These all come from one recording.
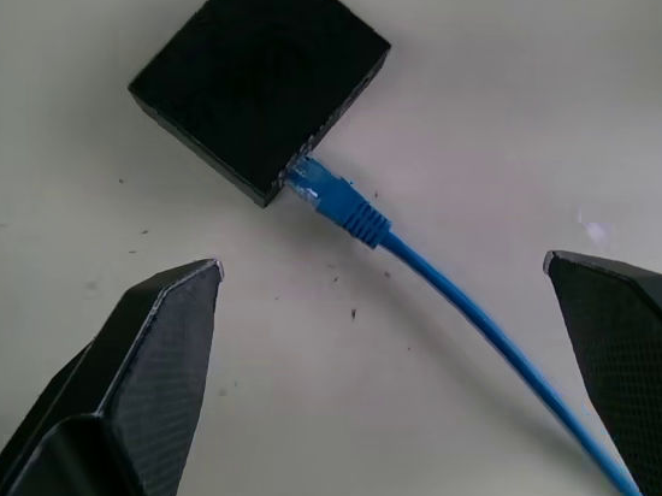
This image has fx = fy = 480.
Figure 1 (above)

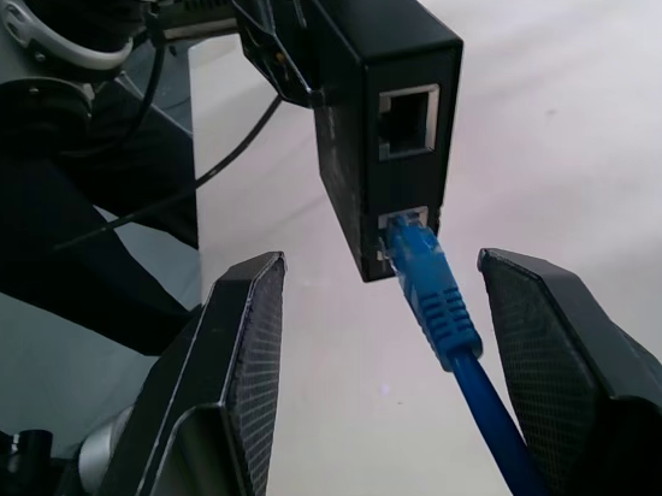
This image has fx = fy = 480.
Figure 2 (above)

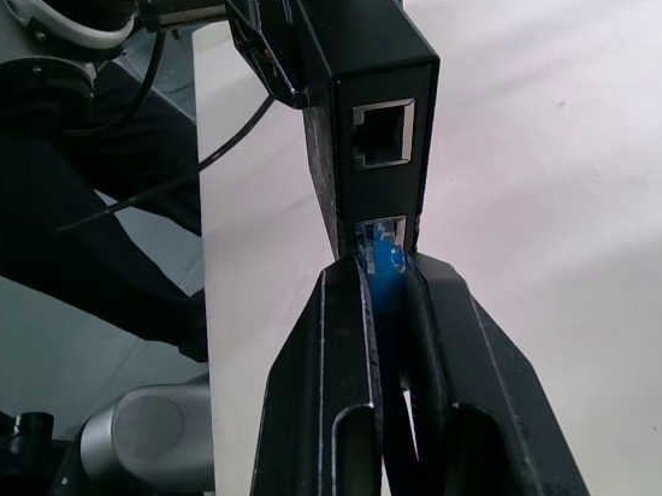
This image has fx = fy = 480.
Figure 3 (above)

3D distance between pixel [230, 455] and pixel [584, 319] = 18 cm
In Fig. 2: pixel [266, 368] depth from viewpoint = 8 cm
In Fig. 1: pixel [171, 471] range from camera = 7 cm
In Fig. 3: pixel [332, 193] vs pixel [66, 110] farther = Pixel [66, 110]
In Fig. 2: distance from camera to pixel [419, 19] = 9 cm
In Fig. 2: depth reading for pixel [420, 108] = 9 cm
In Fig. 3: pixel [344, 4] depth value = 9 cm
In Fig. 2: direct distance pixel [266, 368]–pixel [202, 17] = 14 cm
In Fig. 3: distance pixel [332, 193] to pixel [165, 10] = 10 cm
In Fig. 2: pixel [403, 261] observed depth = 10 cm
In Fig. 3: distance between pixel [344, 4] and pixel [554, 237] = 20 cm
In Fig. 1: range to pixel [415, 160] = 15 cm
